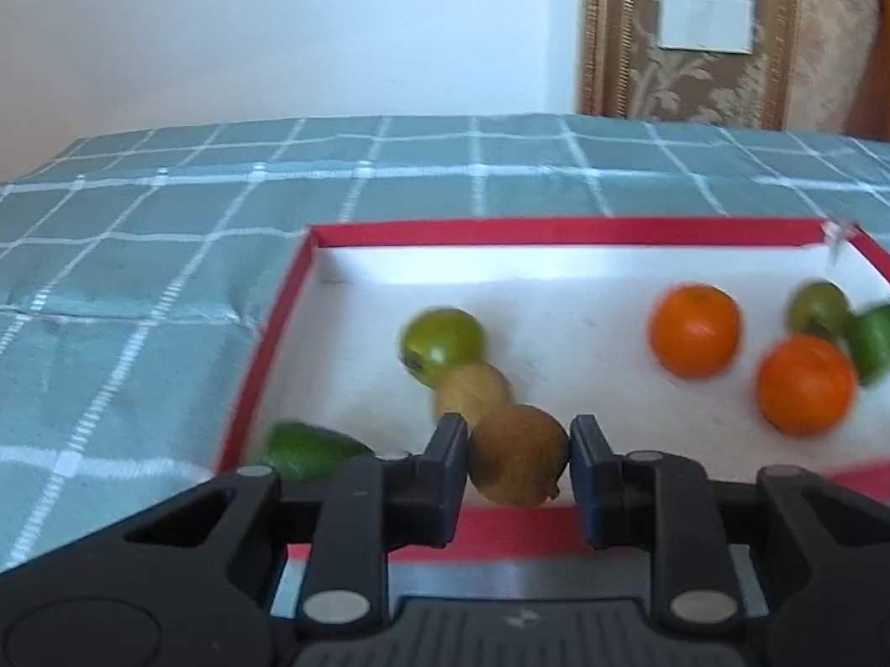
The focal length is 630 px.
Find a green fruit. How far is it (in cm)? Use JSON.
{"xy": [437, 340], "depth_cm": 23.7}
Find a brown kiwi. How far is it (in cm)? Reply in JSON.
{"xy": [521, 447], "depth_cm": 13.4}
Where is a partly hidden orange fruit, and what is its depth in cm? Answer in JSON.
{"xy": [694, 322], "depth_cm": 25.5}
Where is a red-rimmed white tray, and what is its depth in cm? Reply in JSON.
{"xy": [563, 291], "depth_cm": 32.4}
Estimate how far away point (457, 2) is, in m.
0.806
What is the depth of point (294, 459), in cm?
17.7
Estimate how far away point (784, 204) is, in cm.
46.4
